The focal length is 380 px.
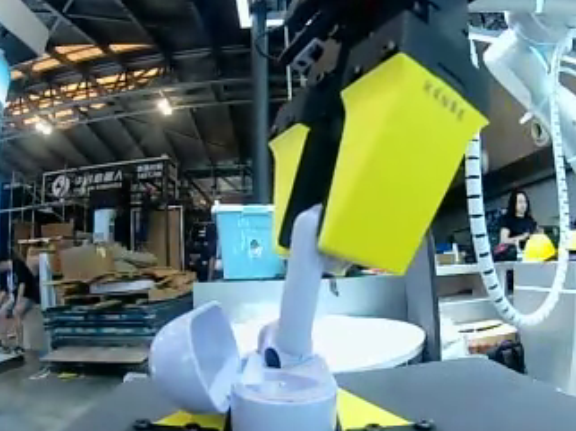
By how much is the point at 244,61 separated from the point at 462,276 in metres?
4.51

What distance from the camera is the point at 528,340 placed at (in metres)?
1.77

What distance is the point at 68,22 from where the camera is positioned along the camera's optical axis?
4323 millimetres

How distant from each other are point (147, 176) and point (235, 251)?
4312 millimetres

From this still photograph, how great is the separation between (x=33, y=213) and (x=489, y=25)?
6.81m

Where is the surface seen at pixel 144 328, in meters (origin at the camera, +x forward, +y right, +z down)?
(2.662, -1.113, 0.855)

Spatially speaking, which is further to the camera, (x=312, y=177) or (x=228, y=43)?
(x=228, y=43)

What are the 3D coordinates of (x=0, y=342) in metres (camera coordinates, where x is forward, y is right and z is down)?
(2.813, -2.892, 1.205)

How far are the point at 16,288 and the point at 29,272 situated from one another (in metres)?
0.31

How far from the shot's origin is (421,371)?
587 millimetres

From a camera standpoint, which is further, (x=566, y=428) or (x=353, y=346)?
(x=353, y=346)

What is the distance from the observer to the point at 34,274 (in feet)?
9.54

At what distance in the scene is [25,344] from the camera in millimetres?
2782

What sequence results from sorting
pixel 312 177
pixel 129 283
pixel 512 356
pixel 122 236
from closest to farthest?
pixel 312 177 → pixel 512 356 → pixel 129 283 → pixel 122 236

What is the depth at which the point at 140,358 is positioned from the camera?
98.10 inches

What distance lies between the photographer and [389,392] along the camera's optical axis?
504 millimetres

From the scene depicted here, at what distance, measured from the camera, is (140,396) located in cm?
51.3

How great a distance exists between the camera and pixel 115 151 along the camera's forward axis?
20.448 ft

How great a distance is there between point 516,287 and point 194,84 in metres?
5.13

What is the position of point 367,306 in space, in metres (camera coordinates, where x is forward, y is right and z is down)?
(1.345, 0.296, 0.334)

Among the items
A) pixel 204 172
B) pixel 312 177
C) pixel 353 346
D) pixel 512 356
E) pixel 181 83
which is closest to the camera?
pixel 312 177

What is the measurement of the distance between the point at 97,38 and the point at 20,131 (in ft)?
7.04
